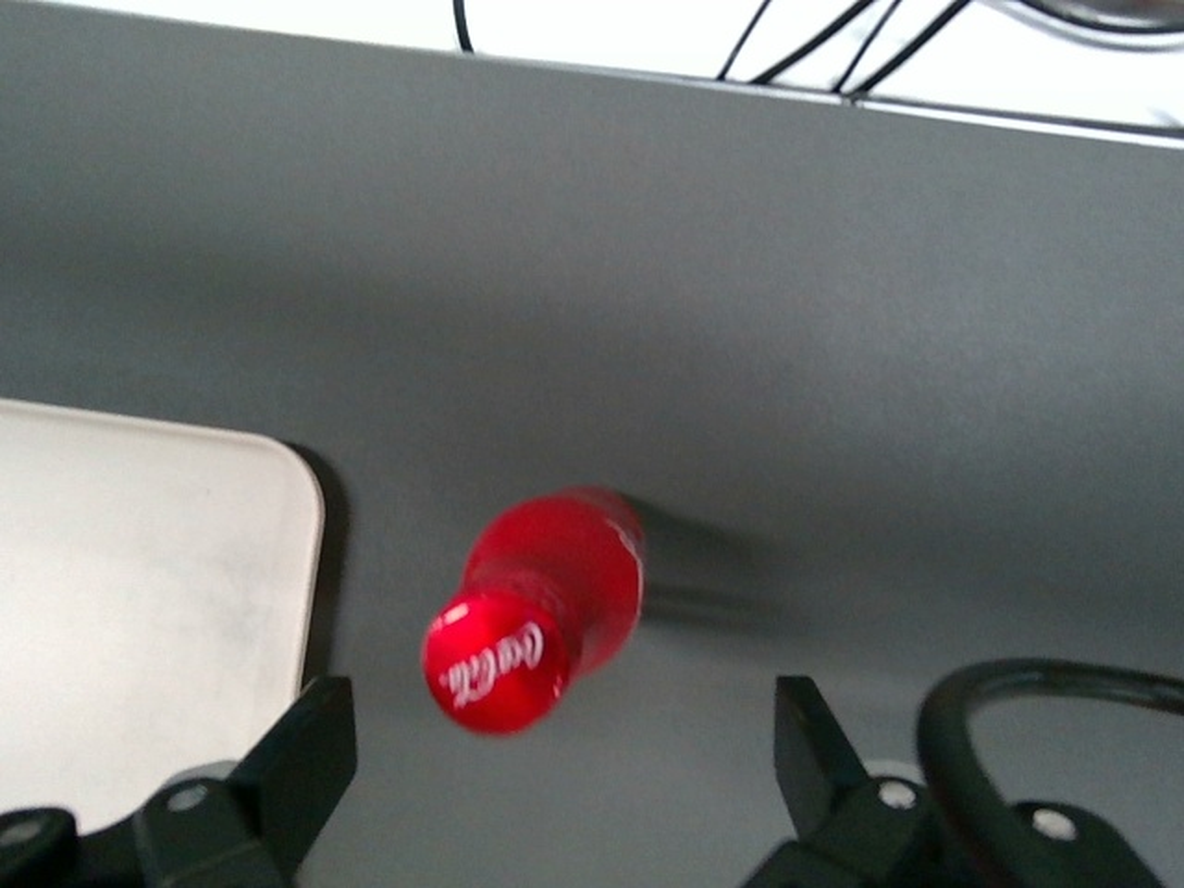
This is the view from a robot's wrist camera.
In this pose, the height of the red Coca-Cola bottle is 18.6 centimetres.
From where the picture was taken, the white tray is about 31.8 centimetres away.
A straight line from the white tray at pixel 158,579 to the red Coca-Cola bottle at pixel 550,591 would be 26.1 centimetres long.
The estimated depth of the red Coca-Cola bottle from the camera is 14.1 centimetres.
